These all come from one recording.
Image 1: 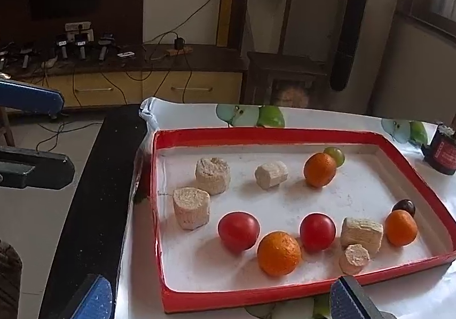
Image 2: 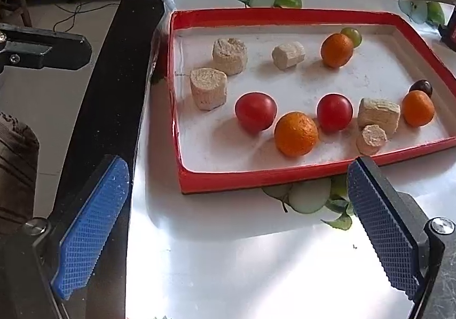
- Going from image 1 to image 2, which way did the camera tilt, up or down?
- down
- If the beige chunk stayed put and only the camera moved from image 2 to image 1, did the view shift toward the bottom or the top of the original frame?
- the top
